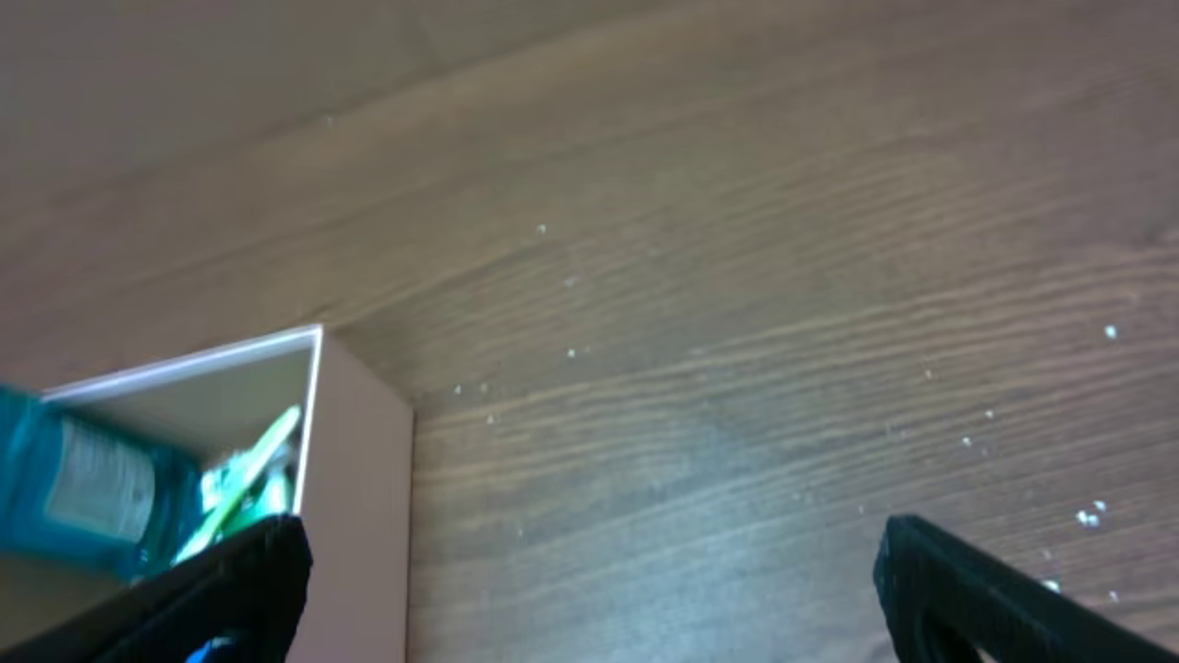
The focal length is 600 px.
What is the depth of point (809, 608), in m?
0.276
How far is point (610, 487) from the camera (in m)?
0.329
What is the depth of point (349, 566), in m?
0.272
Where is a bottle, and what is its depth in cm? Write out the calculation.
Location: (100, 488)
Edge pixels: (74, 563), (106, 427)
Size in pixels = √((106 − 74)² + (563 − 427)²) = 140 px
Physical size ≈ 7.1 cm
Distance = focal length × physical size ÷ size in pixels = 600 × 7.1 ÷ 140 = 30.4 cm
